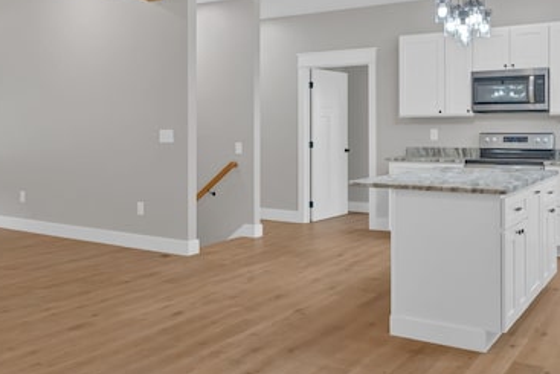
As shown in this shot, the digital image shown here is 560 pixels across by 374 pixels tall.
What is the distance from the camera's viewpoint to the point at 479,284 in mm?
3164

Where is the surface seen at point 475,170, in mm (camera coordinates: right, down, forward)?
(1387, -123, 4079)

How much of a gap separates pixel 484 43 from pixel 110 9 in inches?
158

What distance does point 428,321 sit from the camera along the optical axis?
11.0ft

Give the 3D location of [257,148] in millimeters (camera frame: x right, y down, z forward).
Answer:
(-260, -446, 6638)

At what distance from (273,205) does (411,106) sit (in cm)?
235

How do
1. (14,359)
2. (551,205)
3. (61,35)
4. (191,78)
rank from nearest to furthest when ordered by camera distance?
(14,359), (551,205), (191,78), (61,35)

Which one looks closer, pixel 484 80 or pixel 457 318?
pixel 457 318

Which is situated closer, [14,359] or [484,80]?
[14,359]

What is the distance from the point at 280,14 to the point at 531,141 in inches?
140

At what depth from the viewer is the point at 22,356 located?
323 centimetres

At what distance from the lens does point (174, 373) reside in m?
2.98

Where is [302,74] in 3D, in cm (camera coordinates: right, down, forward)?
(30, -149, 749)

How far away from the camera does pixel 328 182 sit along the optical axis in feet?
25.9

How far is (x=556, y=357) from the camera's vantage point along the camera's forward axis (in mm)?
3094

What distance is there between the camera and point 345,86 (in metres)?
8.10

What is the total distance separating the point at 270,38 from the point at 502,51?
10.5 feet

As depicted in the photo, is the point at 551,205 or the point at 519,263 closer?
the point at 519,263

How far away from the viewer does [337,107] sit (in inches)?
314

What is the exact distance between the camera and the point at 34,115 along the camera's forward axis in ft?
22.8

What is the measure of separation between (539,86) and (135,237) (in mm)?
4387

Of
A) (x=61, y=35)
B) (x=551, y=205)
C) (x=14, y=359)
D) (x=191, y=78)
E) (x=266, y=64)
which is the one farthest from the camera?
(x=266, y=64)

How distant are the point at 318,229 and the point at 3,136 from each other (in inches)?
161
